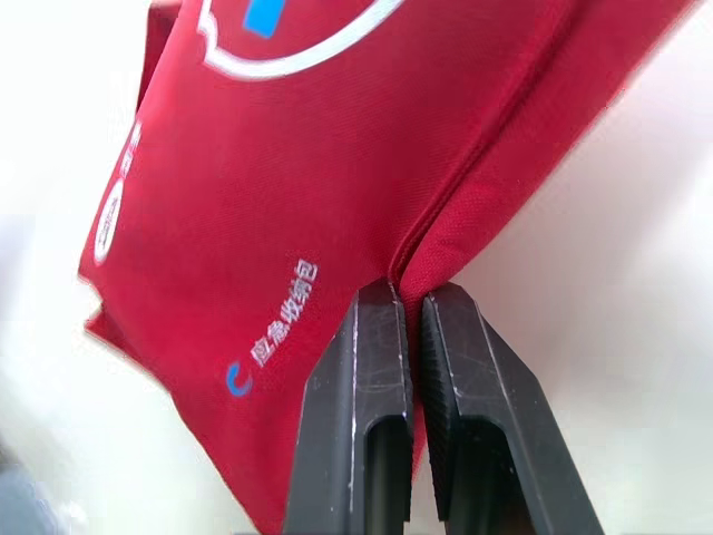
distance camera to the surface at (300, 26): 0.105 m
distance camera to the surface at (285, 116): 0.110 m
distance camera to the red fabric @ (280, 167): 0.112 m
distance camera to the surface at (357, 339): 0.070 m
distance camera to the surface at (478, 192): 0.077 m
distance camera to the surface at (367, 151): 0.094 m
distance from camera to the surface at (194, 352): 0.140 m
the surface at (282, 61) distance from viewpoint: 0.109 m
